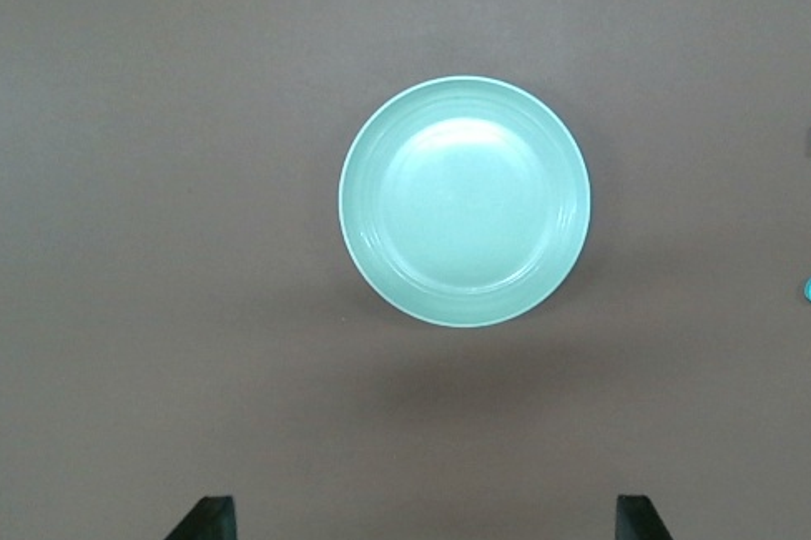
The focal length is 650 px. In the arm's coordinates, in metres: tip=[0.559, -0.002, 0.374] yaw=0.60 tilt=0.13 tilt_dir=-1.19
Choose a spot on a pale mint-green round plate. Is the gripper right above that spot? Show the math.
Pale mint-green round plate: pixel (466, 183)
Spot straight below the gripper: (468, 246)
Offset right in the picture ~ -0.002 m
Offset up in the picture ~ 0.051 m
Picture right, in the arm's axes = (cos(yaw), sin(yaw)) = (cos(0.60), sin(0.60)) = (0.825, 0.565)
Picture up, in the arm's axes = (-sin(yaw), cos(yaw)) = (-0.565, 0.825)
Move = offset right * picture right + offset up * picture up = -0.002 * (0.825, 0.565) + 0.051 * (-0.565, 0.825) = (-0.030, 0.041) m
New position = tip + move = (0.559, -0.002) + (-0.030, 0.041) = (0.529, 0.039) m
Length of the move = sqrt((-0.030)**2 + 0.041**2) = 0.051 m
Lined up (within 0.02 m)? 0.051 >= 0.02, so no
